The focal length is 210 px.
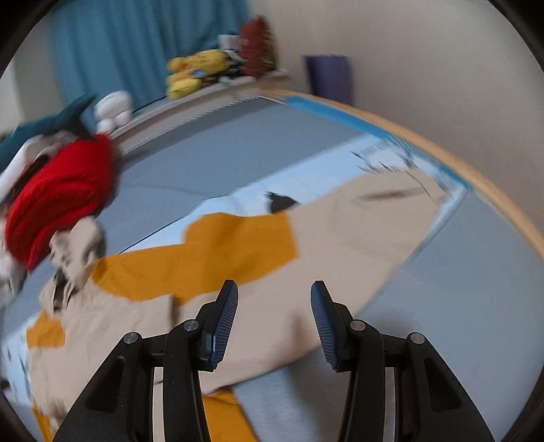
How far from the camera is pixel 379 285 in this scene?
23.7 centimetres

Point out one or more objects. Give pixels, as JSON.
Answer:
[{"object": "teal curtain", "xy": [135, 40]}]

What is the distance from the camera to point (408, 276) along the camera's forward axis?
0.235 metres

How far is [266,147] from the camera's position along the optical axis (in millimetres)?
522

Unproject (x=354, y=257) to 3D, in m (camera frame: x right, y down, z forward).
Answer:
(0.106, 0.035, 0.262)

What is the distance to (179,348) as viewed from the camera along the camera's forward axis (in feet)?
0.201

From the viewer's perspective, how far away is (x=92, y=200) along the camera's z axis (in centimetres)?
45.1

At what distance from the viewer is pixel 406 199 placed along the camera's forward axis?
32.2 cm

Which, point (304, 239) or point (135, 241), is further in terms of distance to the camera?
point (135, 241)

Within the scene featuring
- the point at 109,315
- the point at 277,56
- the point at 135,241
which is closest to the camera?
the point at 109,315

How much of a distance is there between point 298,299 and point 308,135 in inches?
18.19

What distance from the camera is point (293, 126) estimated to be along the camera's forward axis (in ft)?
1.938

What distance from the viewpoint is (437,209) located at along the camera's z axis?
295mm

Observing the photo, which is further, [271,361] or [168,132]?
[168,132]

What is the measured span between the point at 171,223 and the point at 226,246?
0.185 metres

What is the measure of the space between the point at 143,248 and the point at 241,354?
28.5 centimetres

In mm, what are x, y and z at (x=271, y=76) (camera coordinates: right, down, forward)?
(-10, -806, 889)

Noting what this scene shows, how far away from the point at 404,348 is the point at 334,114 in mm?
692
